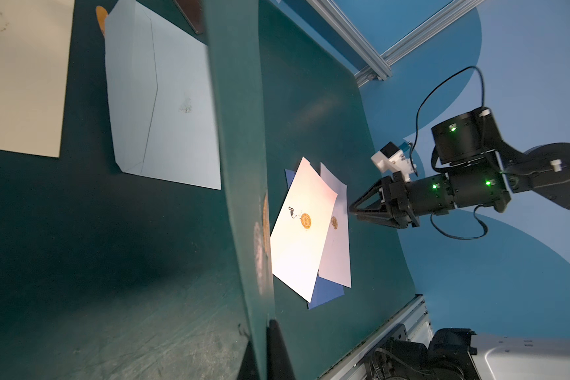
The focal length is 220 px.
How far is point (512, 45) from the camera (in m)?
0.530
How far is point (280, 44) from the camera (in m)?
0.469
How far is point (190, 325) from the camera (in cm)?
22.4
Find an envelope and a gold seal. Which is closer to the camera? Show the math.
Envelope: pixel (158, 70), depth ≈ 26.5 cm
Gold seal: pixel (305, 219), depth ≈ 38.3 cm
Compare the depths: 26.5 < 38.3
Closer to the camera: envelope
